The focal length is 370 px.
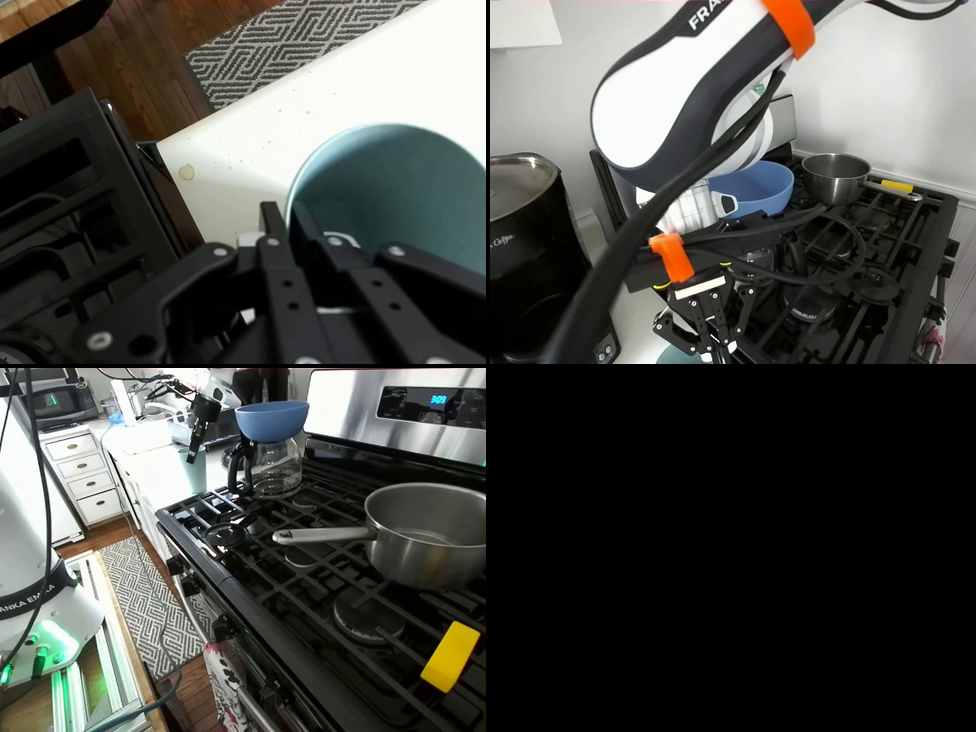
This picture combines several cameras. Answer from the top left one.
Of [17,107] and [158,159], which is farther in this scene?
[17,107]

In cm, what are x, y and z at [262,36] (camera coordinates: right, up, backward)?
(7.2, 53.5, -138.2)

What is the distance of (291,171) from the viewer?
11.90 inches

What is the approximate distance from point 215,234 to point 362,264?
7.23 inches

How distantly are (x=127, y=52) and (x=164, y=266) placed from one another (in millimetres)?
1322

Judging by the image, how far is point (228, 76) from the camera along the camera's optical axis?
1.350 m

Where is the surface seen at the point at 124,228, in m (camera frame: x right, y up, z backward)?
(-0.083, -0.033, -0.254)

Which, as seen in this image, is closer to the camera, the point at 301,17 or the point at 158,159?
the point at 158,159

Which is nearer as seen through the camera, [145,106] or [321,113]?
[321,113]

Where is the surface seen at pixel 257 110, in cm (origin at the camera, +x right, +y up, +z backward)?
(1.2, 6.0, -31.2)

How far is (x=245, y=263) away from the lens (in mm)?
124

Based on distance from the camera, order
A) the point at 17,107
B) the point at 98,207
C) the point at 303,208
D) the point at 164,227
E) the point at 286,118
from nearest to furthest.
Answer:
the point at 303,208 → the point at 164,227 → the point at 98,207 → the point at 286,118 → the point at 17,107

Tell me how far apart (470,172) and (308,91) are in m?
0.168

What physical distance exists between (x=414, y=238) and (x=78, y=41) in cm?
151.2

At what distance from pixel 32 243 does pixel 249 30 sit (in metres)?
1.271

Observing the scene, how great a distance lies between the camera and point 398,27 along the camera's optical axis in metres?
0.330

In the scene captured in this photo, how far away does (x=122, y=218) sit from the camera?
255mm

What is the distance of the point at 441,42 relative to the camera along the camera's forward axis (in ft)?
1.071

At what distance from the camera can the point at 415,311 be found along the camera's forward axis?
0.089 meters

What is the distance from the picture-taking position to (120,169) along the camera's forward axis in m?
0.260

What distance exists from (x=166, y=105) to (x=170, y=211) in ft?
3.607

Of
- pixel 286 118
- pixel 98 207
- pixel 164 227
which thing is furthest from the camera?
pixel 286 118

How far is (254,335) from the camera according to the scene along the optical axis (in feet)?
0.289
